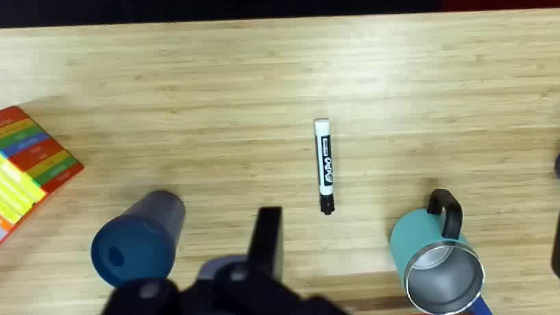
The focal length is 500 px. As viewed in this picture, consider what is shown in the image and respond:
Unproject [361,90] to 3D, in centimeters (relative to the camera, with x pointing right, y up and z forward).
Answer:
(9.9, 8.1, 60.1)

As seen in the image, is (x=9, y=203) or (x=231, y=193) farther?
(x=231, y=193)

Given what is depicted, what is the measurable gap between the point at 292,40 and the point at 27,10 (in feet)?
3.713

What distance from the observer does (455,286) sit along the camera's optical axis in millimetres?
578

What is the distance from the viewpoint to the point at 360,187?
64.0 cm

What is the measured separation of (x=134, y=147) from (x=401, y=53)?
0.344 m

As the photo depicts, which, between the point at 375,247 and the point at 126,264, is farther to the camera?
the point at 375,247

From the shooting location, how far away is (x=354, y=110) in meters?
0.610

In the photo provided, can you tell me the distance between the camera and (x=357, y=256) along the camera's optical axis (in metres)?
0.669

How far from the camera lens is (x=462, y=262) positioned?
0.578 meters

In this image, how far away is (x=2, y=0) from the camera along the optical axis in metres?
1.437

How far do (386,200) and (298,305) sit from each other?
0.565m

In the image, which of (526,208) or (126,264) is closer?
(126,264)

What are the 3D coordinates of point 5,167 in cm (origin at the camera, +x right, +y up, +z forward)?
(-27.6, -1.0, 53.8)

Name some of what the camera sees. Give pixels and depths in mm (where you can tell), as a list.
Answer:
- marker [325, 167]: 619 mm
- teal mug [438, 257]

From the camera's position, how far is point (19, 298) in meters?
0.704

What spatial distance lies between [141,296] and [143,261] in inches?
18.62

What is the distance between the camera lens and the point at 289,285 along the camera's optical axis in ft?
2.250
